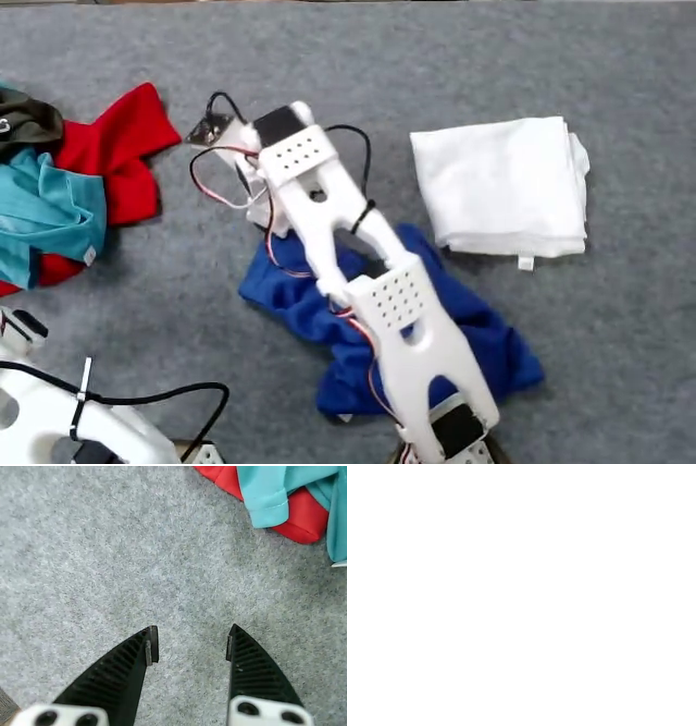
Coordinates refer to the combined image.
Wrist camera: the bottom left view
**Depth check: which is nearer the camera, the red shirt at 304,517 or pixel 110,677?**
Pixel 110,677.

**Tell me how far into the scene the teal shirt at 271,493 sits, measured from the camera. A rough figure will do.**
Roughly 5 in.

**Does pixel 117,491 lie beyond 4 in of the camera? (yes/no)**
Yes.

